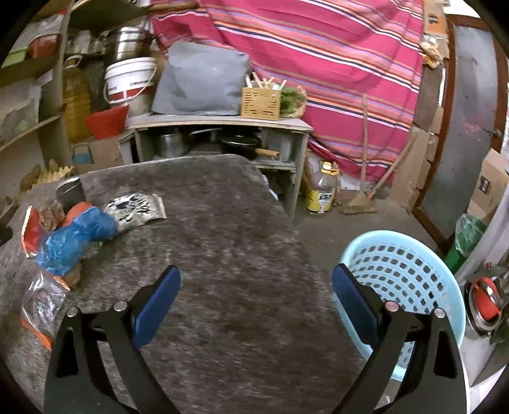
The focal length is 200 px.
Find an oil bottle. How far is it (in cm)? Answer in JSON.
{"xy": [320, 190], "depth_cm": 107.8}
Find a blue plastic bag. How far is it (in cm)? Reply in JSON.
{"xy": [98, 226], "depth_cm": 18.6}
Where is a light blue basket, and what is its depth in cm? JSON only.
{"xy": [393, 263], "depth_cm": 29.3}
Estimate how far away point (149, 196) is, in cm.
29.1
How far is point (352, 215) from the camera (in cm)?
119.8
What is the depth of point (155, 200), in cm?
28.8
